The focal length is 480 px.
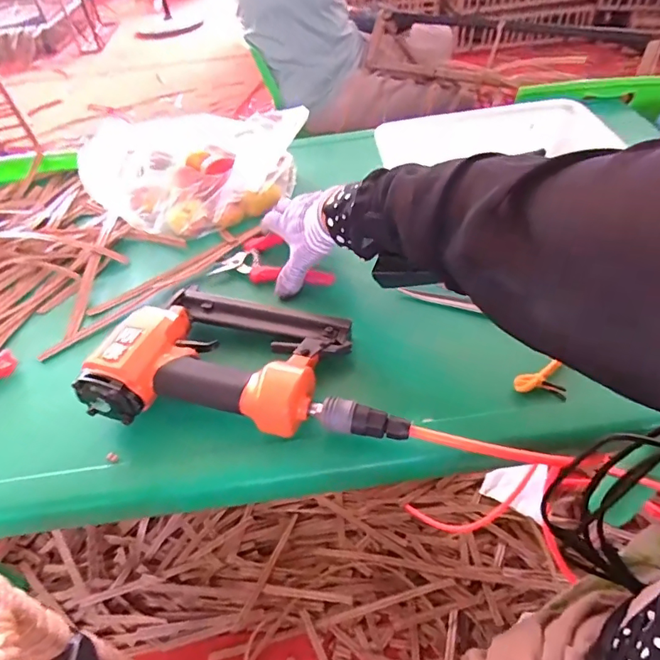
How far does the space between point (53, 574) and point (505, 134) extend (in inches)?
38.86

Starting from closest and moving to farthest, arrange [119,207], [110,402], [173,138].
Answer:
[110,402], [119,207], [173,138]

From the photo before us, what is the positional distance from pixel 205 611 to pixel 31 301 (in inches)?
21.13

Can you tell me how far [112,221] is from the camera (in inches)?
25.23

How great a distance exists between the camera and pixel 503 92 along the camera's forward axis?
43.86 inches

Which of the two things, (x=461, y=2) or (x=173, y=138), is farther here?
(x=461, y=2)

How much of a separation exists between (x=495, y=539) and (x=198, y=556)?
0.493 m

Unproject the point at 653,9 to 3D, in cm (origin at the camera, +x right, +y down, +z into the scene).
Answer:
(122.4, -121.4, 180.4)

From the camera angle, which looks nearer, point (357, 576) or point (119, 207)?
point (119, 207)

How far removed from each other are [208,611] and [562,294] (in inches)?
29.17

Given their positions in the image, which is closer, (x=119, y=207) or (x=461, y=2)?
(x=119, y=207)

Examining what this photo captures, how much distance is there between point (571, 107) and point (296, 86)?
0.821m

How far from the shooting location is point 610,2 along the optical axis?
182.4 centimetres

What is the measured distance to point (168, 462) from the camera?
41.6 centimetres

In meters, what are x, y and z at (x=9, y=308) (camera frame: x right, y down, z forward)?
(-0.375, -0.025, 0.559)

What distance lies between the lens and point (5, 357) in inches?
19.52

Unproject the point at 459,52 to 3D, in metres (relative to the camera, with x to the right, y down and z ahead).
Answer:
(0.643, -1.378, 2.367)

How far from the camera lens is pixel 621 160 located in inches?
9.68

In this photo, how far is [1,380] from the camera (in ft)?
1.586

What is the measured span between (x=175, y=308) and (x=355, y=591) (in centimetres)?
55.4

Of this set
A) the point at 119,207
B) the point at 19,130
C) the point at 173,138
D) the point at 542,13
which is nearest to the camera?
the point at 119,207

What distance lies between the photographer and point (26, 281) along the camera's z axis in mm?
585

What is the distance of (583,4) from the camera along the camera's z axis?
196.4cm
